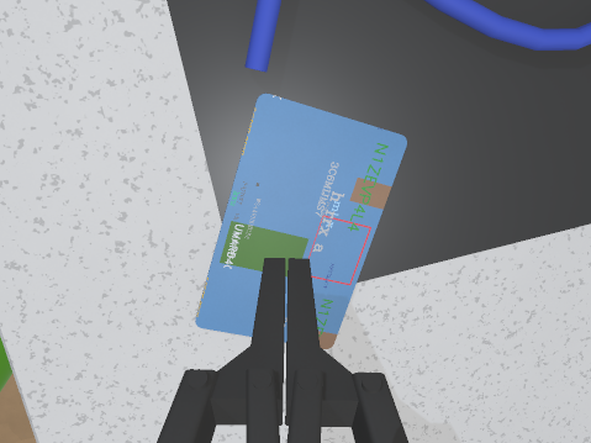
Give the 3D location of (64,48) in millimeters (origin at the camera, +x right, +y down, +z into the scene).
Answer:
(-67, -50, 126)

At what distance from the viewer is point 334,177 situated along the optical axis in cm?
15.2

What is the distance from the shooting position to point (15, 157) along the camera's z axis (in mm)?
133

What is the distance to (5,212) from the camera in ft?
0.452

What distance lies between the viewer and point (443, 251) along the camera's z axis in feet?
0.560

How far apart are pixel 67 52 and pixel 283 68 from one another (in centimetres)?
6.4

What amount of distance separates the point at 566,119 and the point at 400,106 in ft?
0.212

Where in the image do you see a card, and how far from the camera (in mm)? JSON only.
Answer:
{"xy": [300, 211], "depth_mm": 154}

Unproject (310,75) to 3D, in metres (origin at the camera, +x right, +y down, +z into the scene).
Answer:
(0.005, -0.047, 0.140)

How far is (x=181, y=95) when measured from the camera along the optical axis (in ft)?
0.445

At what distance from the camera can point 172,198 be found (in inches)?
5.73

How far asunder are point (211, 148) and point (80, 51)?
0.154 ft

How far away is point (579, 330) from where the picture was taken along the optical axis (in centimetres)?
19.6

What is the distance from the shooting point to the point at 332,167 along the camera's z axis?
0.495 ft
